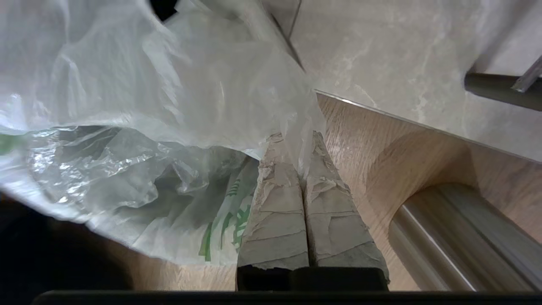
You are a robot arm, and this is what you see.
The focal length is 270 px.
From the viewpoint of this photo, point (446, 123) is 0.54 meters away.
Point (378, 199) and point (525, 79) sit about 0.32 meters from each other.
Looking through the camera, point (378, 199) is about 0.60 meters away.
